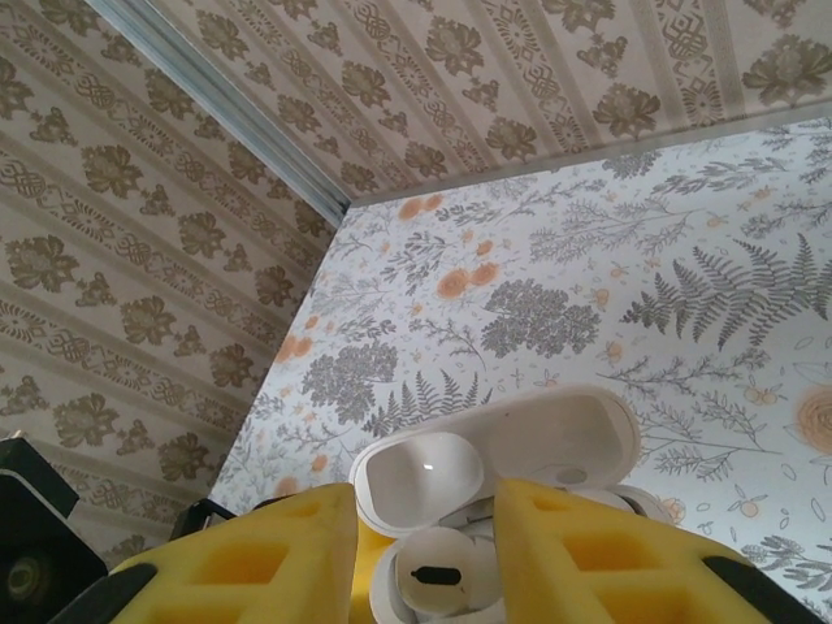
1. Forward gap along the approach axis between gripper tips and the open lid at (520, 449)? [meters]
0.010 m
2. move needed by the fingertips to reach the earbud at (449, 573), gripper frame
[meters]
right: 0.005 m, then down: 0.018 m, then back: 0.001 m
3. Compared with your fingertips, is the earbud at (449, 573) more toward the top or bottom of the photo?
bottom
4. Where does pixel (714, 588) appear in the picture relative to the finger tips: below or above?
below
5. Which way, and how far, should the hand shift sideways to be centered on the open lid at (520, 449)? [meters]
right: 0.019 m
